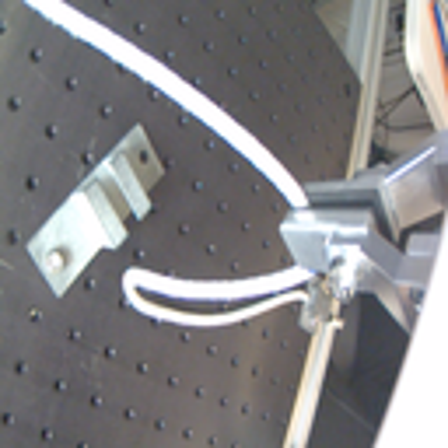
Prompt: Would the metal bracket at <92, 218> make it through a 0.55 in-wide passage?
Response: no

Prompt: wondering how long the metal bracket at <92, 218> is
Response: 3.4 in

Prompt: If I'm looking through this camera, how far away is the metal bracket at <92, 218>?
Response: 7.6 in

